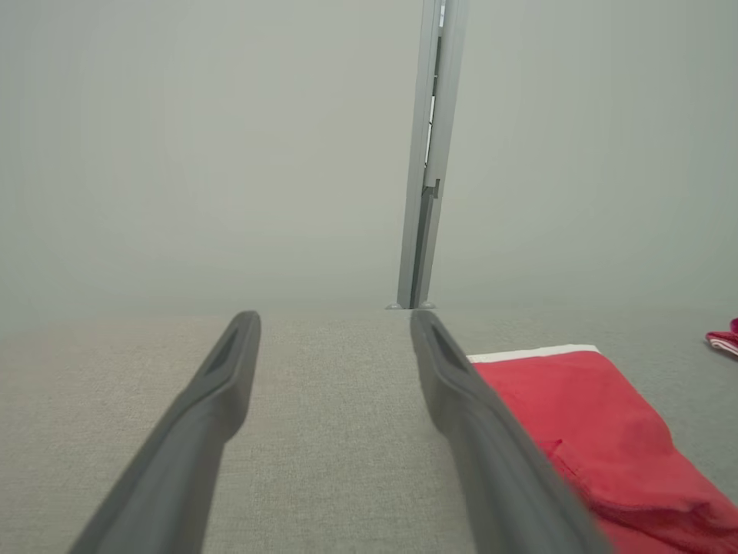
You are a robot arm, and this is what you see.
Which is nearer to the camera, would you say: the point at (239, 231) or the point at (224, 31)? The point at (224, 31) is the nearer one.
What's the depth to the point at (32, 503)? The point at (32, 503) sits about 0.217m away.
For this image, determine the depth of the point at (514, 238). About 0.782m.
